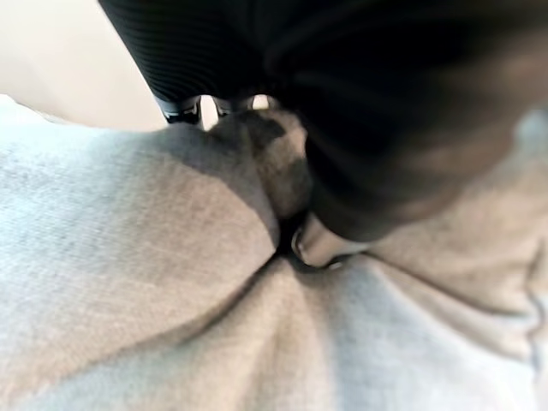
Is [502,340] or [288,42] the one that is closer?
[288,42]

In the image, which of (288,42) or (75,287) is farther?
(75,287)

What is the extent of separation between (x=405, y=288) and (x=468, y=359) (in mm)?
30

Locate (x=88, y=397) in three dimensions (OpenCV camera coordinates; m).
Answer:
(-0.052, 0.048, 0.073)

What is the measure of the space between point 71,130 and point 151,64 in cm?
4.0

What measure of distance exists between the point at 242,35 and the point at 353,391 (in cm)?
10.7

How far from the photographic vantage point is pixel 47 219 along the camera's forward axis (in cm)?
7.8

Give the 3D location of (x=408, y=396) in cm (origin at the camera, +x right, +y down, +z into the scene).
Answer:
(4.1, 5.6, 8.6)

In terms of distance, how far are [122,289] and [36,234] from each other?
0.03 meters

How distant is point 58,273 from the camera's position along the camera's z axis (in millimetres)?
76

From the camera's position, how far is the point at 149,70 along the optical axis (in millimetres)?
84

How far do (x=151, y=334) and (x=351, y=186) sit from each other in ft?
0.23

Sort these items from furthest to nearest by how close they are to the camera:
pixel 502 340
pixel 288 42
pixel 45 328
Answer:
pixel 502 340 > pixel 45 328 > pixel 288 42

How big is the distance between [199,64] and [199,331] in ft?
0.26

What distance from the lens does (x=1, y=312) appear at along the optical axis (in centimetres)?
7.5

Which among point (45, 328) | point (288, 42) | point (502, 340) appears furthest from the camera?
point (502, 340)

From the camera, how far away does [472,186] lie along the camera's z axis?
88 millimetres

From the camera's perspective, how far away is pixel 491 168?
6.1 centimetres

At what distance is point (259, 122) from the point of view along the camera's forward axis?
0.324ft

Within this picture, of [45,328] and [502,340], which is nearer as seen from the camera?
[45,328]

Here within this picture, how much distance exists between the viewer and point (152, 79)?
3.46 inches

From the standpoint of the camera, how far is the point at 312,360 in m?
0.09

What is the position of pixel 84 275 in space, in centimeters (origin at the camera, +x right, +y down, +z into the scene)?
(-5.6, 1.5, 7.7)
